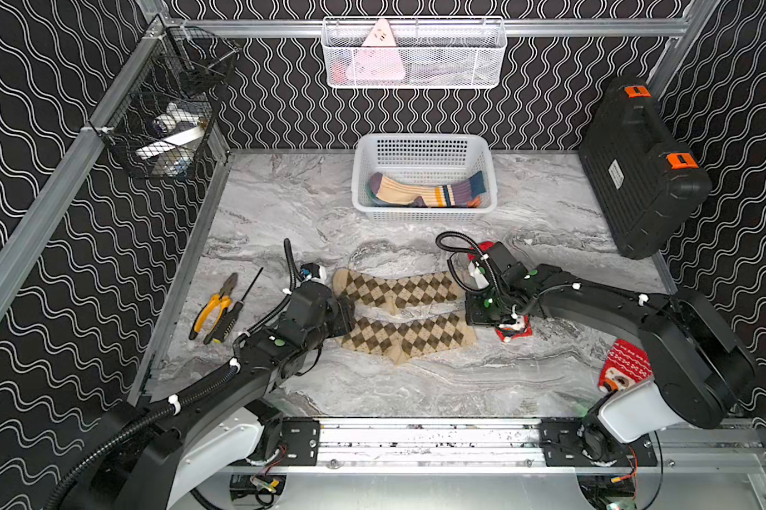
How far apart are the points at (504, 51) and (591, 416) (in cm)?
70.2
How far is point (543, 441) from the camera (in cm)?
75.7
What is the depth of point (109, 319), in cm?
78.5
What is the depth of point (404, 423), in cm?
78.8
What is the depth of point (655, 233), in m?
0.895
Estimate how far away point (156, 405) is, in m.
0.469
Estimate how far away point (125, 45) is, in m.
0.839
